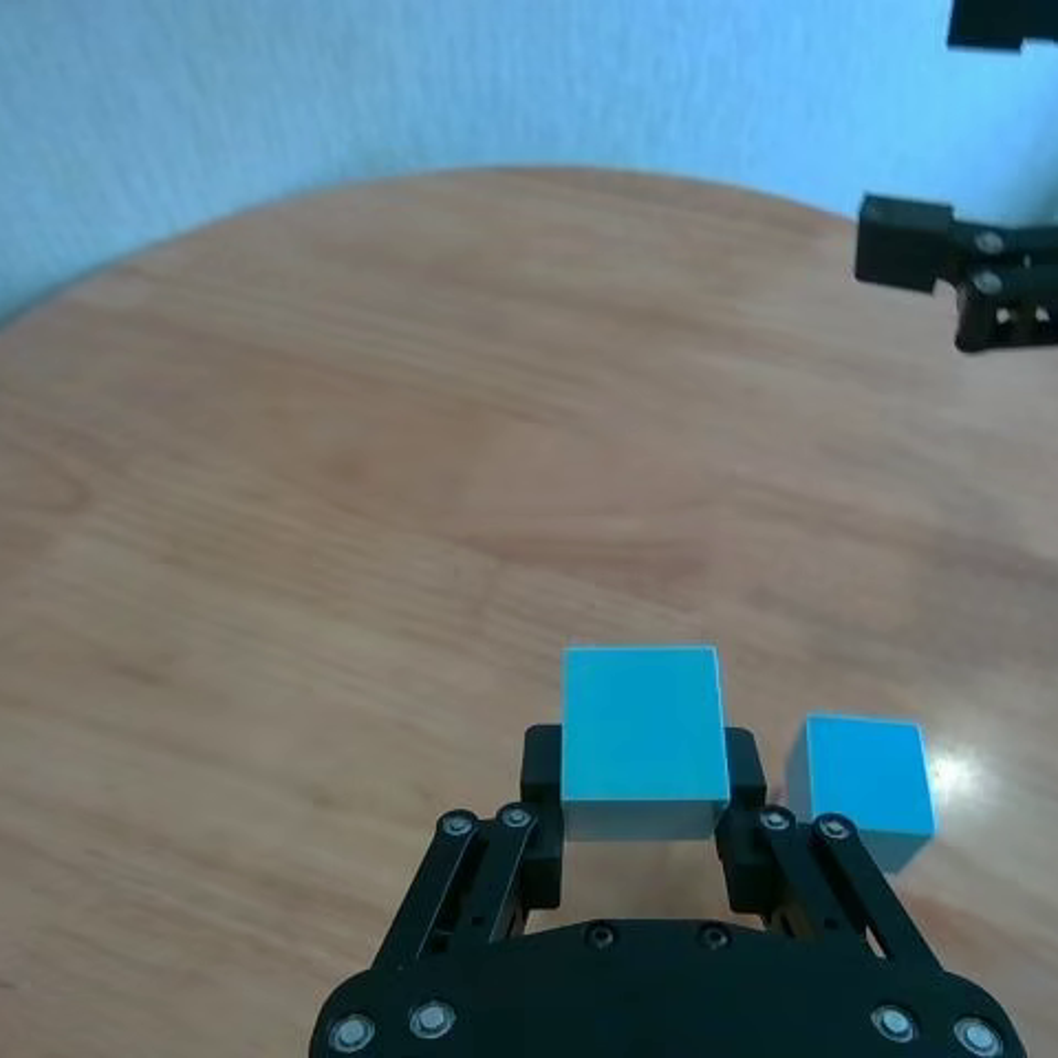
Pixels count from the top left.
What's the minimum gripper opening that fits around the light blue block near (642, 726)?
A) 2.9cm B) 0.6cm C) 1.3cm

A)

